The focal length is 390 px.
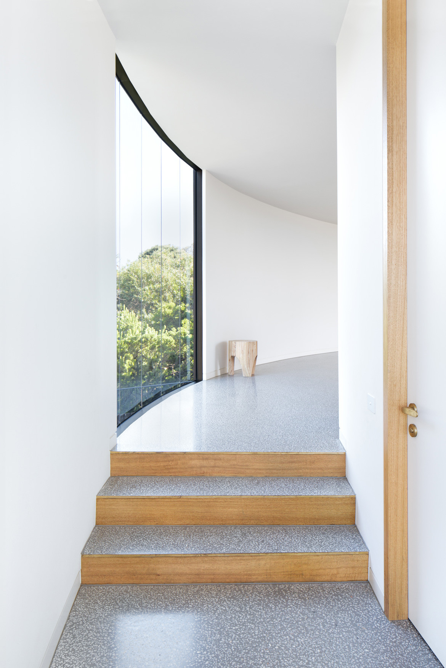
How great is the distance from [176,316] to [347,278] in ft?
8.12

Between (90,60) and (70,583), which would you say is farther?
(90,60)

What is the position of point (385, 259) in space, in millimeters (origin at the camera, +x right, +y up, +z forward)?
(700, 321, 1684)

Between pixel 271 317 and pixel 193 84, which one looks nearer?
pixel 193 84

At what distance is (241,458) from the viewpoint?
244 cm

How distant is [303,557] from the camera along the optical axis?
191 cm

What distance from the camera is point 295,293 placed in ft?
25.9

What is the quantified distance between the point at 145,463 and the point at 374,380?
1489 mm

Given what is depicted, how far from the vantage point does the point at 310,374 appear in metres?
5.89

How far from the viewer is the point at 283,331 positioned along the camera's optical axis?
7652mm

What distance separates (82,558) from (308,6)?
335 centimetres

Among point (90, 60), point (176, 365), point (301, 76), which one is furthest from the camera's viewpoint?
point (176, 365)

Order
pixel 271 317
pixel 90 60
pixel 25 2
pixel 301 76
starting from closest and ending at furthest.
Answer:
pixel 25 2 < pixel 90 60 < pixel 301 76 < pixel 271 317

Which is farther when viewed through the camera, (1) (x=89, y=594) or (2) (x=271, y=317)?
(2) (x=271, y=317)

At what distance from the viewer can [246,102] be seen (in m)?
3.52

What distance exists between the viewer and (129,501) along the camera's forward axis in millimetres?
2191

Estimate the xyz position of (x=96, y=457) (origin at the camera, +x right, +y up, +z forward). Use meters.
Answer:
(-0.72, -0.70, 2.23)

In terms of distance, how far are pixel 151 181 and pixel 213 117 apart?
85 centimetres

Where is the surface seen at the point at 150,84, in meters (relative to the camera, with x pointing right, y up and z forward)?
(-0.59, 2.06, 3.23)

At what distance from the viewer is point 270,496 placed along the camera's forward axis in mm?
2168

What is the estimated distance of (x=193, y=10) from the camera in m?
2.42

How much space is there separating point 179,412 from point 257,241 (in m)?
4.12

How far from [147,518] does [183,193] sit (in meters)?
3.88
